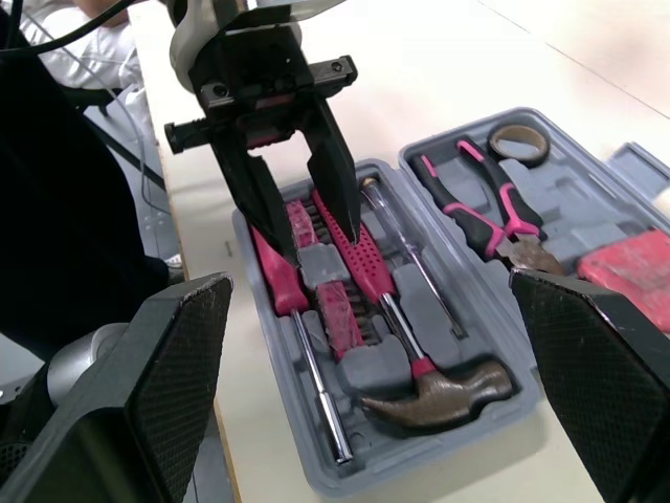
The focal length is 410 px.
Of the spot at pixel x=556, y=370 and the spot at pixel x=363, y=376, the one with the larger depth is the spot at pixel x=363, y=376.
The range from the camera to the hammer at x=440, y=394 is two hundred two millimetres.
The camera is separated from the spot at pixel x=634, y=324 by sixty-six millimetres.
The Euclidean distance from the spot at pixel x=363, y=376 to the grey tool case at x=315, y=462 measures forty-seven millimetres.
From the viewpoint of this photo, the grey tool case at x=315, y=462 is one hundred ninety-two millimetres away.
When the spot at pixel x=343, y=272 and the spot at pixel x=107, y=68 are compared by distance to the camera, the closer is the spot at pixel x=343, y=272.
